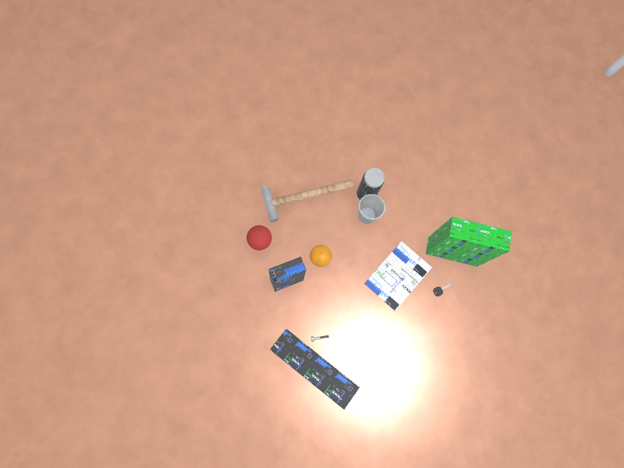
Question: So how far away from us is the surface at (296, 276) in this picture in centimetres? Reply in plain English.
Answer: Seen from the camera, the surface at (296, 276) lies at a depth of 126 cm.

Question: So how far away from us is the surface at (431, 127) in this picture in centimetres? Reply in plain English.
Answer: Seen from the camera, the surface at (431, 127) lies at a depth of 154 cm.

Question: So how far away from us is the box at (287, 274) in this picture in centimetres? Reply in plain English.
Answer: Seen from the camera, the box at (287, 274) lies at a depth of 121 cm.

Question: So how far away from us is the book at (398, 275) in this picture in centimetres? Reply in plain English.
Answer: Seen from the camera, the book at (398, 275) lies at a depth of 139 cm.

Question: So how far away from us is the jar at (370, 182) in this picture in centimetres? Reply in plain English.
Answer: Seen from the camera, the jar at (370, 182) lies at a depth of 132 cm.

